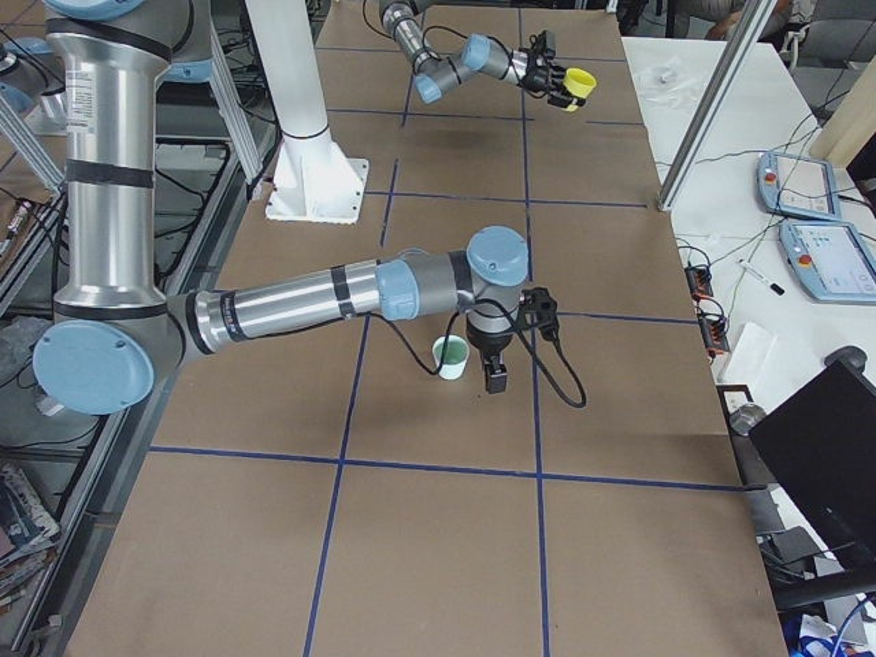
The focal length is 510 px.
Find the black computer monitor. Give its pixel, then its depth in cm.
(819, 448), 82.9 cm
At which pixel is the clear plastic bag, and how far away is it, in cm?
(668, 84), 195.3 cm
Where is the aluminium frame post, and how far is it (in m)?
(752, 26), 1.012 m
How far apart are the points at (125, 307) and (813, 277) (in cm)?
162.5
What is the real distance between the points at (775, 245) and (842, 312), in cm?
26.0
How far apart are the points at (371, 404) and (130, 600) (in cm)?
54.3
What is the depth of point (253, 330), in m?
0.740
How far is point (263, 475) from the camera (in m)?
1.008
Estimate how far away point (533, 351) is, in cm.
117.5
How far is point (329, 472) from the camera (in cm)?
100.9
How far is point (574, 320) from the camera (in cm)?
122.8
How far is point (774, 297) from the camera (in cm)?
139.9
